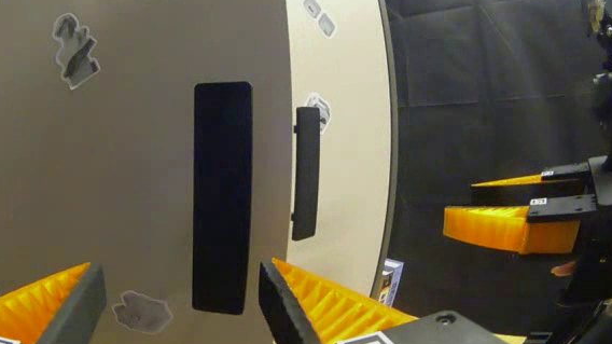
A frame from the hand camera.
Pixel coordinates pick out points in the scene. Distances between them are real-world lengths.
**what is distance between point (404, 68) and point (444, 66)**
In the real scene, point (404, 68) and point (444, 66) are separated by 0.165 metres, point to point.

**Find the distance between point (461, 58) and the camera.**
Along the camera's viewing axis, point (461, 58) is 1.118 metres out.

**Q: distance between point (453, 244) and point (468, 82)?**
Straight-line distance, point (453, 244) to point (468, 82): 0.637 metres.

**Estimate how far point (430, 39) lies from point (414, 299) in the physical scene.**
The real-world distance between point (414, 299) and point (430, 39) is approximately 1.106 metres.

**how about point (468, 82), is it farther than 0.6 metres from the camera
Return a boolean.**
True

